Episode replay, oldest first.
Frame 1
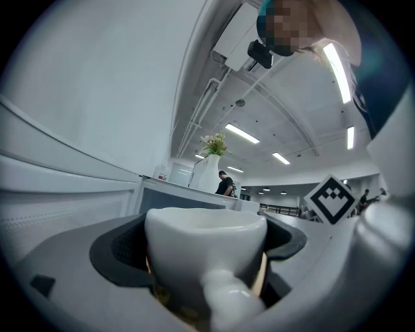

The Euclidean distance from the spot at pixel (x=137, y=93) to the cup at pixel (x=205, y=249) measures 67.2 centimeters.
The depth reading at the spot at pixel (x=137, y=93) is 38.7 centimeters.
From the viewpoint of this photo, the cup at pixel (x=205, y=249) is 5.4 centimeters away.
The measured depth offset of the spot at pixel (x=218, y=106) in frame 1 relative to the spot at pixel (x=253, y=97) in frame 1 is 69.7 centimeters.
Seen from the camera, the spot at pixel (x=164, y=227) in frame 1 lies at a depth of 6.2 centimeters.
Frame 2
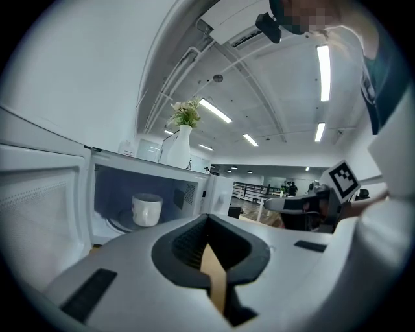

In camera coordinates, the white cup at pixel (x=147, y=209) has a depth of 24.6 centimeters.
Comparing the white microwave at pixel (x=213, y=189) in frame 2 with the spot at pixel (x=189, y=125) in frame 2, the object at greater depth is the spot at pixel (x=189, y=125) in frame 2.
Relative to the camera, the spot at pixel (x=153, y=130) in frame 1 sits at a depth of 94.9 centimeters.
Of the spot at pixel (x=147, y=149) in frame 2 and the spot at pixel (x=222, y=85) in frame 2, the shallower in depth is the spot at pixel (x=222, y=85) in frame 2.
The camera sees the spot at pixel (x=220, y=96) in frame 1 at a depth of 261.1 centimeters.
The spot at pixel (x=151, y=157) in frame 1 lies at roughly 132.6 centimeters from the camera.
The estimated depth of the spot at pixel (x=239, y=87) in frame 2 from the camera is 239.9 centimeters.
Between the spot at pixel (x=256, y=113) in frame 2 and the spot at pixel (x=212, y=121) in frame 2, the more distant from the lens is the spot at pixel (x=212, y=121) in frame 2.
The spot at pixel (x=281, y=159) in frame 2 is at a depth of 447.4 centimeters.
